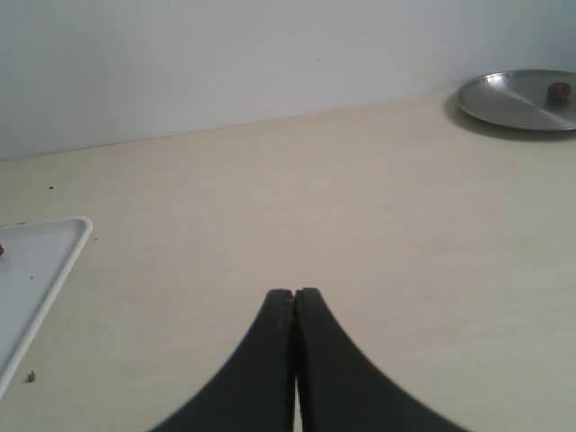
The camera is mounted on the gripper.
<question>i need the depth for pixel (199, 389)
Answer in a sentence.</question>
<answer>The camera is separated from pixel (199, 389) by 30.2 cm.</answer>
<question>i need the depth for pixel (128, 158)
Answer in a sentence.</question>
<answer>The camera is separated from pixel (128, 158) by 61.6 cm.</answer>
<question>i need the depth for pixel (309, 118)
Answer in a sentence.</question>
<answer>The camera is separated from pixel (309, 118) by 66.3 cm.</answer>
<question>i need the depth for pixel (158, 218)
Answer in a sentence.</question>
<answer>The camera is separated from pixel (158, 218) by 48.3 cm.</answer>
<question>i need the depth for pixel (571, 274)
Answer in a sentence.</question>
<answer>The camera is separated from pixel (571, 274) by 35.1 cm.</answer>
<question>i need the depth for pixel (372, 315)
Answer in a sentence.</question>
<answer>The camera is separated from pixel (372, 315) by 33.7 cm.</answer>
